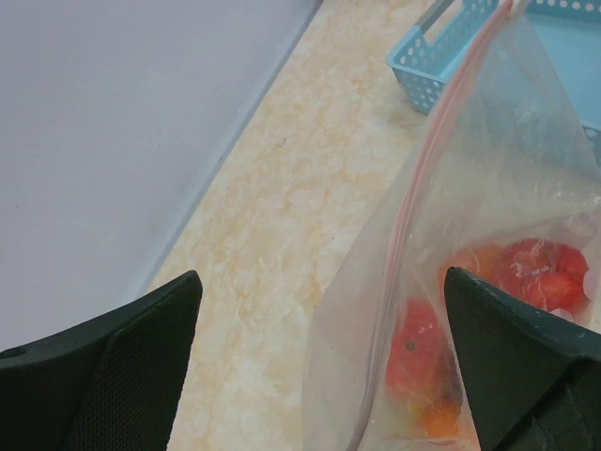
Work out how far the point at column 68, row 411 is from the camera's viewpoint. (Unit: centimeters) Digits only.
7.4
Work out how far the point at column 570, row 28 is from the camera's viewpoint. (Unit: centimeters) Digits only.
46.8
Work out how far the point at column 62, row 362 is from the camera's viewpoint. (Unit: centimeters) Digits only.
7.2
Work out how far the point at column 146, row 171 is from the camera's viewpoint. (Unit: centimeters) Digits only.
58.9
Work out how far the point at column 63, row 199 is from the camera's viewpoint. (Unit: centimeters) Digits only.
51.5
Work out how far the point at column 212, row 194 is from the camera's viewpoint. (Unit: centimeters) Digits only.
62.4
